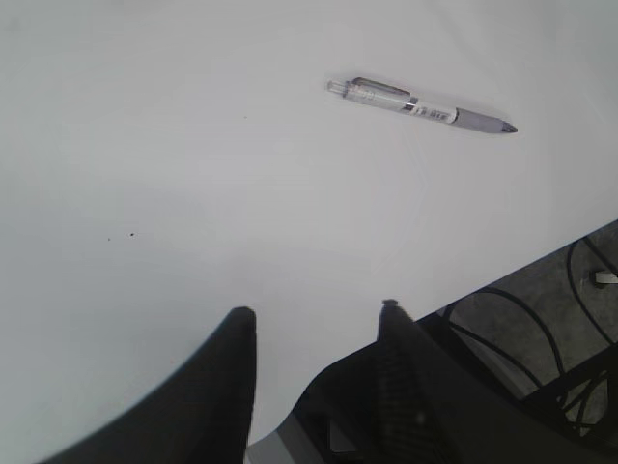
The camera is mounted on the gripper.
Prompt: nearer the camera? the grey pen at (422, 107) or pixel (145, 66)
Format: JSON
Response: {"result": "pixel (145, 66)"}

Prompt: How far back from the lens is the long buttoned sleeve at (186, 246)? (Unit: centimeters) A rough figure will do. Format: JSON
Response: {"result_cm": null}

